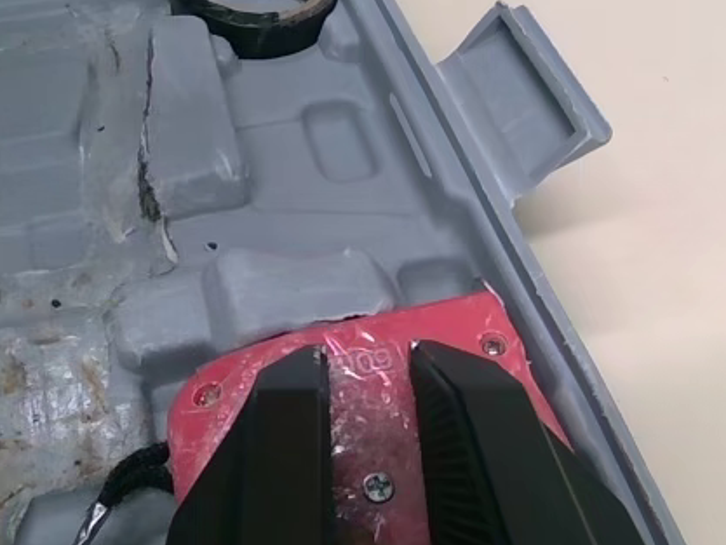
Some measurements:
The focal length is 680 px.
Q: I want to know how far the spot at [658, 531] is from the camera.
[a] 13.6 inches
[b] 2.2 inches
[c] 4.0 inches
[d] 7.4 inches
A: c
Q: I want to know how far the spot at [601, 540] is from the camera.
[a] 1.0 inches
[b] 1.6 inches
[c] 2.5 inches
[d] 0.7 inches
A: c
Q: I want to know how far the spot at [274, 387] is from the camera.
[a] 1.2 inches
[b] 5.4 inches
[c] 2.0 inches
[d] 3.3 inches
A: d
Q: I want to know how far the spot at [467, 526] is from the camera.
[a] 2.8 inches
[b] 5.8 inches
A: a
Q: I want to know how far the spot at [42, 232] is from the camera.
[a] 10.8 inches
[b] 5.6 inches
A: b
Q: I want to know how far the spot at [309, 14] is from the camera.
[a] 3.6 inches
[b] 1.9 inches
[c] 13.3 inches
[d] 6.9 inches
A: d
